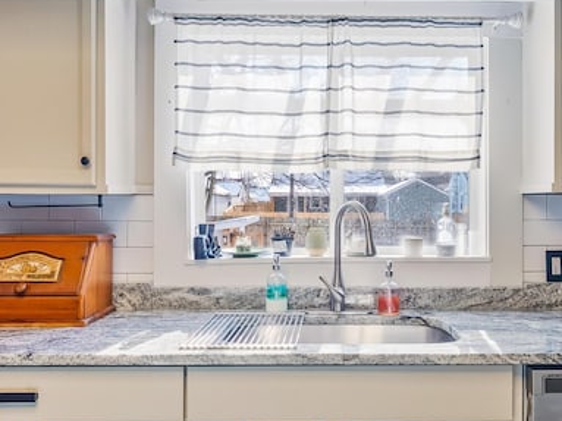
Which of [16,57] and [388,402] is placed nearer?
[388,402]

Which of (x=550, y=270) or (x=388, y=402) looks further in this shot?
(x=550, y=270)

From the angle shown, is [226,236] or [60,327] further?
[226,236]

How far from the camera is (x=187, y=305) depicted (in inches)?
85.8

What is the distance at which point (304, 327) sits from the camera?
2.05 metres

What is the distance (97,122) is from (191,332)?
0.77 meters

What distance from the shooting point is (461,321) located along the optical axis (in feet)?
6.16

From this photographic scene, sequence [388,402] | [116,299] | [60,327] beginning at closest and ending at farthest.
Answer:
[388,402], [60,327], [116,299]

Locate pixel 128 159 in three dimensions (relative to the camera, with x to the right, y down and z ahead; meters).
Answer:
(-0.58, -0.20, 2.14)

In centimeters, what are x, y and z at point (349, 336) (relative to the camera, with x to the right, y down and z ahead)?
(26, 48, 204)

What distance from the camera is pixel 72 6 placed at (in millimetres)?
1909

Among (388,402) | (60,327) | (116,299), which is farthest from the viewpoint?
(116,299)

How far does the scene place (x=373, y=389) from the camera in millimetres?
1512

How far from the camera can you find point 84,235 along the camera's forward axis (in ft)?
6.65

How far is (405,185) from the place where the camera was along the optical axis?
2.28 m

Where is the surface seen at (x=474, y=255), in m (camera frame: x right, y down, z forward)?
(0.79, 0.19, 2.17)

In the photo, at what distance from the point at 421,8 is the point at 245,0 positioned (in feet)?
2.26

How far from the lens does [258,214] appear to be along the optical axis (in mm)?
2338

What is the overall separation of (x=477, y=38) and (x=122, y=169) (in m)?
1.48

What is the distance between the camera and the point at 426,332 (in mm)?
1988

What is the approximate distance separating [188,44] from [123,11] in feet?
0.86

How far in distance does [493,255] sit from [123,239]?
1471mm

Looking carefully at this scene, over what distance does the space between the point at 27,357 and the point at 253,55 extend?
4.44 feet
